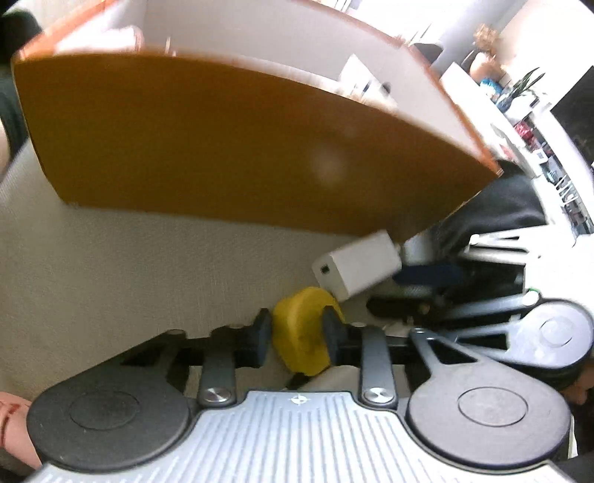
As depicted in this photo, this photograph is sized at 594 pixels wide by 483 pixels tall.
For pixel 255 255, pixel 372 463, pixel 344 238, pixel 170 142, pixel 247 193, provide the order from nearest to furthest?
pixel 372 463, pixel 170 142, pixel 247 193, pixel 255 255, pixel 344 238

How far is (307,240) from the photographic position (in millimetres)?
218

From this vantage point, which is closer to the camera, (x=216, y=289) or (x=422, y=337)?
(x=422, y=337)

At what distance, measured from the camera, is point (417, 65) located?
0.236 m

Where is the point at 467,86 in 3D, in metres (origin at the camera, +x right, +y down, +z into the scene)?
(1.466, -1.415, 1.784)

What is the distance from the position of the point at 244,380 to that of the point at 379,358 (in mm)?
110

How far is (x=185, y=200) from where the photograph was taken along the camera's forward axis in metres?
0.169

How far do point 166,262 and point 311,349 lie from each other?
0.363ft

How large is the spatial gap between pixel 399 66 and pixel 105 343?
38.4 cm

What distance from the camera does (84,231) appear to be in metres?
0.155

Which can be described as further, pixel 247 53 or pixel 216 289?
pixel 247 53

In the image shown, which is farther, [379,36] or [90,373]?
[379,36]

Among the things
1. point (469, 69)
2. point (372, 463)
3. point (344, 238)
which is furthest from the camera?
point (469, 69)

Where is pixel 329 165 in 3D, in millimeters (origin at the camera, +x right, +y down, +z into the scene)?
(16, -45, 148)

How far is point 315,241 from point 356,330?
0.413 ft

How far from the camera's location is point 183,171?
141 millimetres

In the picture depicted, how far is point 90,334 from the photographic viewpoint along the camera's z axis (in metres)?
0.131

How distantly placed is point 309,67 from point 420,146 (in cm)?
21.6

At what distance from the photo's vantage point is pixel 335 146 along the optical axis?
0.133 meters

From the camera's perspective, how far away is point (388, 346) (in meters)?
0.089

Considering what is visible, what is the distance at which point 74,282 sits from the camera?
13.9cm

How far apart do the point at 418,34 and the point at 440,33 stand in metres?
0.328

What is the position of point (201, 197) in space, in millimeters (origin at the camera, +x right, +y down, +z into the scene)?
(-63, -32, 167)
